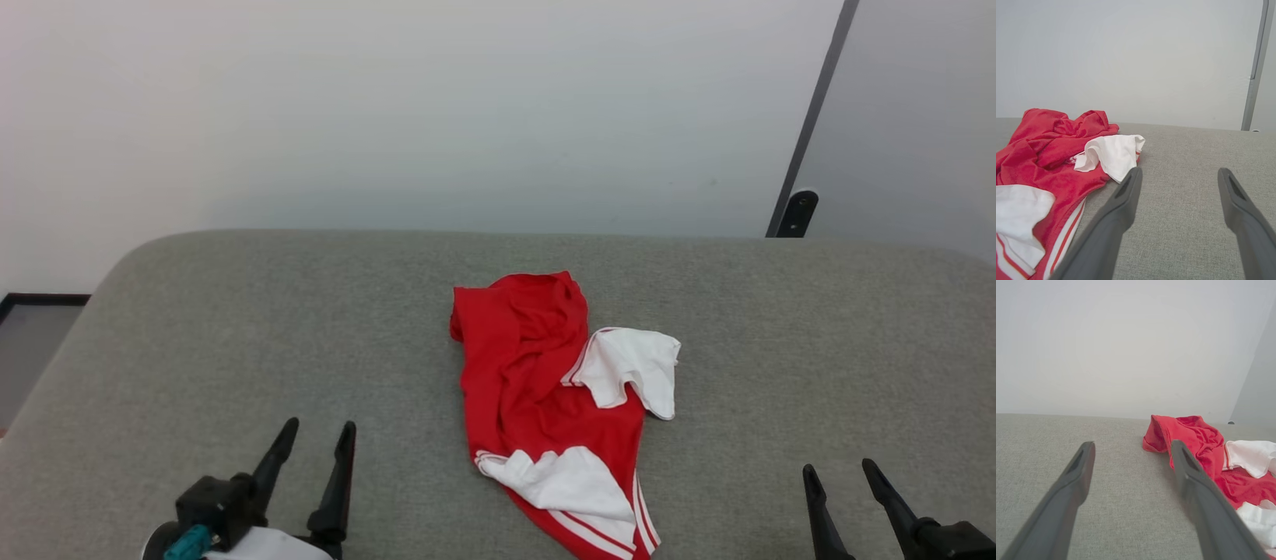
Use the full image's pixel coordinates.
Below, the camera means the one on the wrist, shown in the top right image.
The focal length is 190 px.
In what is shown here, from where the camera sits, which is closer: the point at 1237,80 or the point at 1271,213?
the point at 1271,213

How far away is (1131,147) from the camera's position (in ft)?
0.971

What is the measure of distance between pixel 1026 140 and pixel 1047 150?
0.109ft

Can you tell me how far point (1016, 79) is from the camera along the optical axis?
794 mm

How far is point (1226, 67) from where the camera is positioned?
1.846ft

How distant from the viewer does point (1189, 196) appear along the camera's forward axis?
0.821 feet

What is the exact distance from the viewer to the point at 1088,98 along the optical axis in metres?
0.759

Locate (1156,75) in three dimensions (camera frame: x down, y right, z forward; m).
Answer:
(-0.217, 0.067, 0.647)

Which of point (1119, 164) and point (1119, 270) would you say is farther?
point (1119, 164)

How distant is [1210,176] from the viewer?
0.276m

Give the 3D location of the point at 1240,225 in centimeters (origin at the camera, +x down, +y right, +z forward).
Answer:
(3.5, 4.1, 7.0)

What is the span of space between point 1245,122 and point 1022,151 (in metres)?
0.635

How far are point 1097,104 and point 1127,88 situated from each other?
138 mm

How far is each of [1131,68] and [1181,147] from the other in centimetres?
41.0

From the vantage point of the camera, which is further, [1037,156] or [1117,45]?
[1117,45]

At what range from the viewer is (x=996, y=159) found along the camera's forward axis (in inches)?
11.71

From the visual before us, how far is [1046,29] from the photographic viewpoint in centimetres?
67.7
